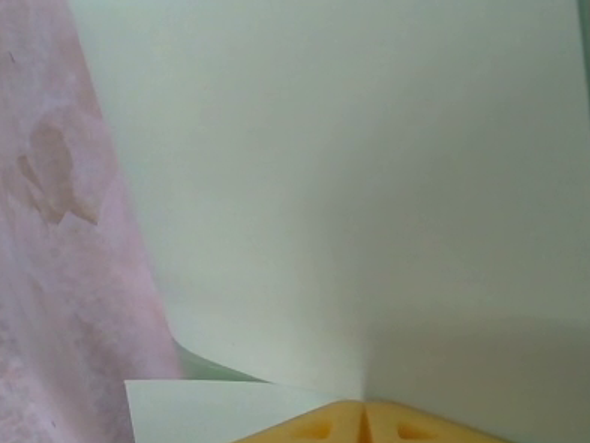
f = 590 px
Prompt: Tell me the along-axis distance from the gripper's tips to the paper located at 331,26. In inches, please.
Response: 0.4 inches

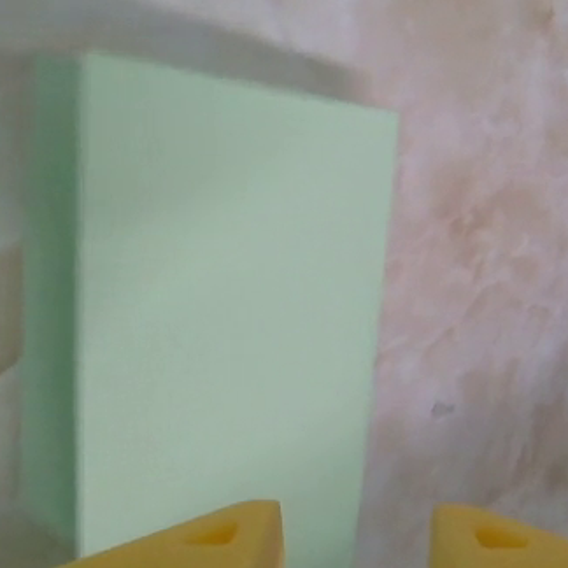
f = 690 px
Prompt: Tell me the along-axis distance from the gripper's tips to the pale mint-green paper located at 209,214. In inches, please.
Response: 2.5 inches

